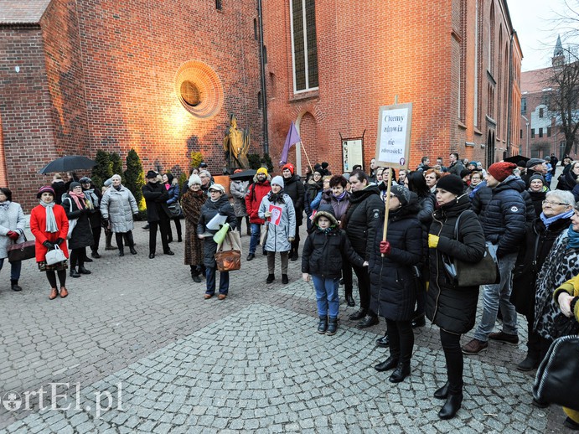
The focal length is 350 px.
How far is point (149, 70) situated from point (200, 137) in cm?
341

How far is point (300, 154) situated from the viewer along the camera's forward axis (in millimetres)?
18259

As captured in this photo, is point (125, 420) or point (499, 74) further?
point (499, 74)

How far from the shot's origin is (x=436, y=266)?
2.83 m

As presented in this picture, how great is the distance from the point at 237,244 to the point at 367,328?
2332 mm

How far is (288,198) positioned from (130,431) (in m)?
4.29

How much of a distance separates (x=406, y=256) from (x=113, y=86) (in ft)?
45.7

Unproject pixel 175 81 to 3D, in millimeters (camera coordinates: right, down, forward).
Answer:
(-4935, -5868, 15329)

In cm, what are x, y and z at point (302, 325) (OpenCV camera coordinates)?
(17, 139, 450)

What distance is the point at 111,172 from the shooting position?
12963mm

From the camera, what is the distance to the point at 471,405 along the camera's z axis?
2.88m

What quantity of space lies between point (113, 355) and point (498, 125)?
30401 mm

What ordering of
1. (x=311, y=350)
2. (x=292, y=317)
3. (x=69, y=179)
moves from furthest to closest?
(x=69, y=179) → (x=292, y=317) → (x=311, y=350)

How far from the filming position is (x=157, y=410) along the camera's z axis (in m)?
3.01

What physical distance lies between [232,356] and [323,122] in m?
14.4

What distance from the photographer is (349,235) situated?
186 inches

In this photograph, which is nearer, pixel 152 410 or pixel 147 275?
pixel 152 410

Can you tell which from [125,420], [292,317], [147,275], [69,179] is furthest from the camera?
[69,179]

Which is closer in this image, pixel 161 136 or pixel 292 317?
pixel 292 317

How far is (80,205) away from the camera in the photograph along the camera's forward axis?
287 inches

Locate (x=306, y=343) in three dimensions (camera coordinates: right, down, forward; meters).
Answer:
(0.19, 1.45, 4.04)

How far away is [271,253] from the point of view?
6.29 metres

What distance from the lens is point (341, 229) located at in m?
4.63
